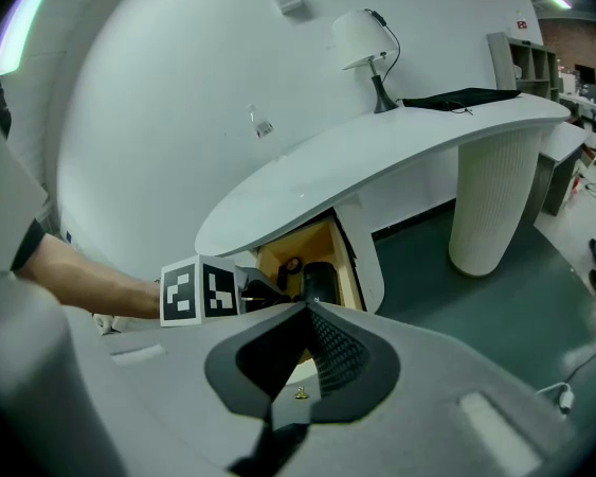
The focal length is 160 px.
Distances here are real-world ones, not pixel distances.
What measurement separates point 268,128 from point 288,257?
44.2cm

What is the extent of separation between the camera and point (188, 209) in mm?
869

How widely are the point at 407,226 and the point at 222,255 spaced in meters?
1.059

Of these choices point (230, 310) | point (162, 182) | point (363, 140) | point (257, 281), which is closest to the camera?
point (230, 310)

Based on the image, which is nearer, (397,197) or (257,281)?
(257,281)

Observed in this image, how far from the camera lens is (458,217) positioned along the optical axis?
0.480m

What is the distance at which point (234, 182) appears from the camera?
0.756 m

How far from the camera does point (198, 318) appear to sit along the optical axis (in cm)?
12.8

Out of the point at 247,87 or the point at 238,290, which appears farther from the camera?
the point at 247,87

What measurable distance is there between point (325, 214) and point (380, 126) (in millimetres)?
276

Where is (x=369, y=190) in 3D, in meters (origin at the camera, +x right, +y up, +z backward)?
(0.381, 0.254, -0.775)

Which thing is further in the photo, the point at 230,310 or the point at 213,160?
the point at 213,160

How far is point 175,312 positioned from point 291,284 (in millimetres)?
328

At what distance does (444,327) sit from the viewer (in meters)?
0.498

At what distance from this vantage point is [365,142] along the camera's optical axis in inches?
11.36

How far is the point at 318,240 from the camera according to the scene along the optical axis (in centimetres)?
43.3

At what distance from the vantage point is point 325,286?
0.847 feet

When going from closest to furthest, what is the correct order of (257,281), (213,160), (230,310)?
(230,310), (257,281), (213,160)

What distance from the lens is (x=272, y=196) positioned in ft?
1.053

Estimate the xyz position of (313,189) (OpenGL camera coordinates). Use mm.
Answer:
(25, 79, -249)

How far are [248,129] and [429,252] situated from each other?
1122 mm

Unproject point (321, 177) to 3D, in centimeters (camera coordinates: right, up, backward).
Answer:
(4.0, 10.7, -26.7)

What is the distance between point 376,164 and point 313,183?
0.107 metres
